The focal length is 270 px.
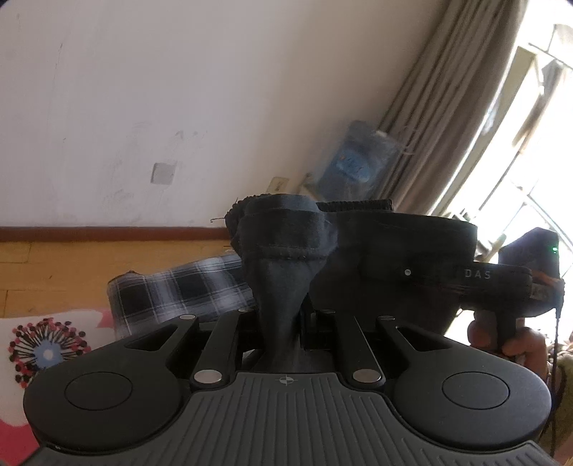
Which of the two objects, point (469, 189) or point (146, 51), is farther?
point (469, 189)

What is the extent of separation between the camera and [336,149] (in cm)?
109.0

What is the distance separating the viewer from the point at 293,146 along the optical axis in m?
1.097

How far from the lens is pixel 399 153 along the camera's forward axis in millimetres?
1049

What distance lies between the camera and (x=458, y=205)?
4.516ft

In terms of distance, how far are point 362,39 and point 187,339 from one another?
3.795 feet

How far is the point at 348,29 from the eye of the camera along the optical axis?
782 millimetres

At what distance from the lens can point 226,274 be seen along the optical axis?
0.320 m

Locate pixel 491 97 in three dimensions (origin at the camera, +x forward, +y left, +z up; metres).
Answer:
(0.712, -0.790, 0.539)

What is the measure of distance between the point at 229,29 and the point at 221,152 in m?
0.466

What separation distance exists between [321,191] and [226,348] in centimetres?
112.5

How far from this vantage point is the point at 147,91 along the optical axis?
678 mm

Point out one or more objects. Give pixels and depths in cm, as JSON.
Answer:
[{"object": "floor", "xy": [54, 265], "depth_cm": 72.6}, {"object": "plaid cloth", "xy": [179, 290], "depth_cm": 28.0}, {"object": "wall", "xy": [179, 90], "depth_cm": 72.9}, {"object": "bunched dark cloth", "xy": [283, 258], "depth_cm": 10.1}]

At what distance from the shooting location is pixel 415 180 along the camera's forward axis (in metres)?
1.056

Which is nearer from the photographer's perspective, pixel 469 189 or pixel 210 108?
pixel 210 108

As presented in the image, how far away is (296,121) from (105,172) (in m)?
0.757

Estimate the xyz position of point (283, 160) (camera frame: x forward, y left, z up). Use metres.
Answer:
(1.132, 0.013, 0.331)

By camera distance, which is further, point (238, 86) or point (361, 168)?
point (361, 168)
